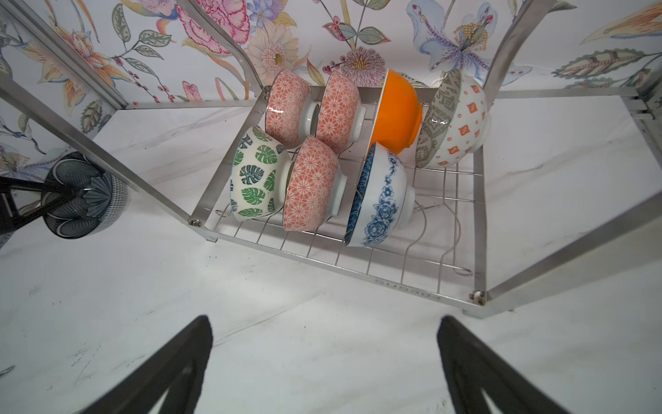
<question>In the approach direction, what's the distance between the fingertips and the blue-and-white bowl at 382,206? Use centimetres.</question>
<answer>Looks like 13.0 cm.</answer>
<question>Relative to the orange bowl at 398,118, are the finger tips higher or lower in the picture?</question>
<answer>The finger tips are lower in the picture.</answer>
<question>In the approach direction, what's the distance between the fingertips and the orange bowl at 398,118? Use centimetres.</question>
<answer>Looks like 22.4 cm.</answer>
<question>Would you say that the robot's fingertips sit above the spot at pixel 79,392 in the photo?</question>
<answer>Yes.</answer>
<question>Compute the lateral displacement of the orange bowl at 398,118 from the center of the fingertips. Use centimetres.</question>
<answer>My estimate is 8.7 cm right.</answer>
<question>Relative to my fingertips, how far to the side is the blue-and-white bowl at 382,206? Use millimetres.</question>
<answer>My estimate is 54 mm right.</answer>
